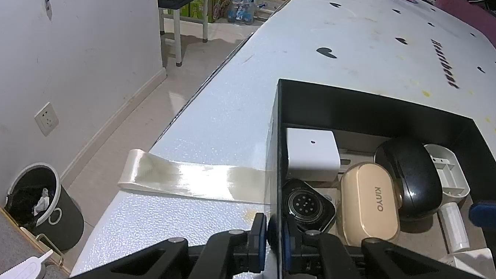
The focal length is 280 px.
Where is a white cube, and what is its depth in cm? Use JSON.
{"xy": [312, 152], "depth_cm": 21.2}
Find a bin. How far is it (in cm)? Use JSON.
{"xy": [44, 207], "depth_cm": 66.3}
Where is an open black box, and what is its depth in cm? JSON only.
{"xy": [350, 104], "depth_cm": 21.7}
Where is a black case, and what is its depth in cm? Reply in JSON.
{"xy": [409, 178], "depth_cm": 20.4}
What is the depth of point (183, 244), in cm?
9.2
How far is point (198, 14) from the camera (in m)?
1.759
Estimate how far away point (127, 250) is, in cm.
16.5
